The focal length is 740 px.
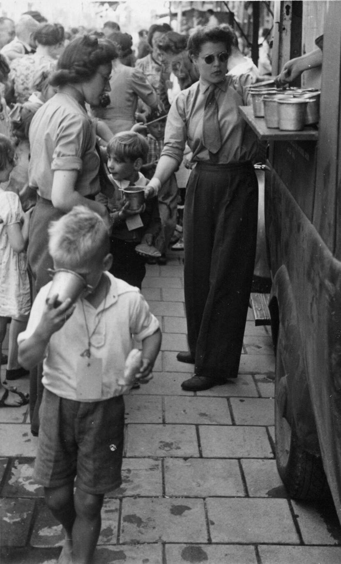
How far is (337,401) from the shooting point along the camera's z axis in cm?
225

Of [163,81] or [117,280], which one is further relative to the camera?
[163,81]

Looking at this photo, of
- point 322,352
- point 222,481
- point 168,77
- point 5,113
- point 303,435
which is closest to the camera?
point 322,352

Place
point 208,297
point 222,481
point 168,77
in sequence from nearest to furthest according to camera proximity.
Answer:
1. point 222,481
2. point 208,297
3. point 168,77

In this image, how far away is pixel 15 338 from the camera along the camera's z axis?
457 centimetres

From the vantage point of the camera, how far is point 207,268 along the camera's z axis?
15.3 ft

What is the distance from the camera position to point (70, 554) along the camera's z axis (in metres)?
2.80

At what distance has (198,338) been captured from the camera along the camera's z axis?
467cm

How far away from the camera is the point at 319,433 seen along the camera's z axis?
2.58 metres

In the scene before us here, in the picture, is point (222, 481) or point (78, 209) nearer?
point (78, 209)

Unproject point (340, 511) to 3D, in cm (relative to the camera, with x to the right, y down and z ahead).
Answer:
(53, 72, 231)

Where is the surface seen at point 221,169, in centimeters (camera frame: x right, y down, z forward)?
(31, -68, 446)

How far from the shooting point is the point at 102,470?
263 centimetres

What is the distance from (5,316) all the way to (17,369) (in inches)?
19.4

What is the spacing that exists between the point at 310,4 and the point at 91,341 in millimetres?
2309

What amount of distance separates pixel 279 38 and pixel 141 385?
241cm

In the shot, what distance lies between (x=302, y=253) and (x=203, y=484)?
51.0 inches

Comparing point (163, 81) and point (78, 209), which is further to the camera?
point (163, 81)

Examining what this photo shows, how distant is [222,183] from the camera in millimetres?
4449

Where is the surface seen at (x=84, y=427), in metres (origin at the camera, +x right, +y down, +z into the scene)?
(-0.30, 0.51, 2.59)

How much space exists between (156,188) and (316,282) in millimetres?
1985

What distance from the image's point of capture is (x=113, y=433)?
8.64 feet

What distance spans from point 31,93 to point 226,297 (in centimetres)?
316
